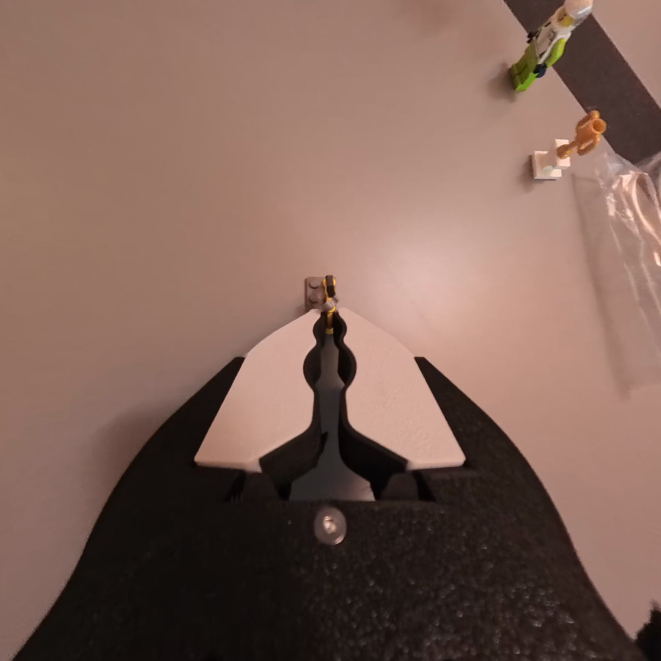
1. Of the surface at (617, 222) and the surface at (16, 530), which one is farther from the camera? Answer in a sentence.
Checking the surface at (16, 530) against the surface at (617, 222), the farther from the camera turns out to be the surface at (617, 222).
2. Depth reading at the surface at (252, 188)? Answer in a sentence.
Looking through the camera, the surface at (252, 188) is about 15.5 cm away.
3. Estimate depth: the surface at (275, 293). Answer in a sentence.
The surface at (275, 293) has a depth from the camera of 15.3 cm.
